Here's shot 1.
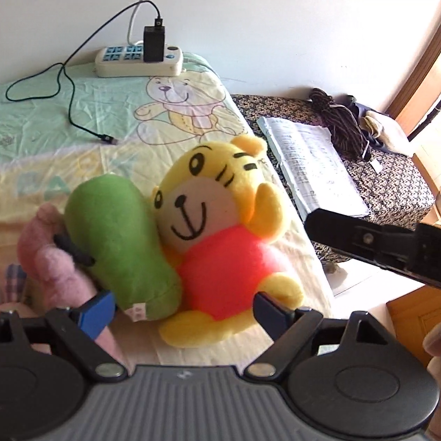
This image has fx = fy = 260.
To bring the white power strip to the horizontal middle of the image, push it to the right.
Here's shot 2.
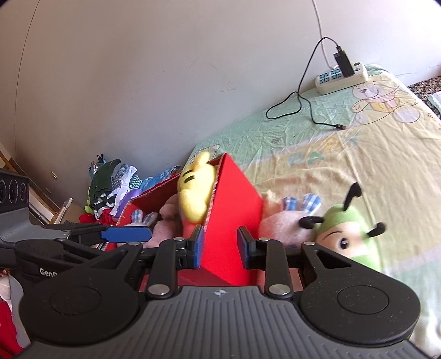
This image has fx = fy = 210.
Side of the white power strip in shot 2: right.
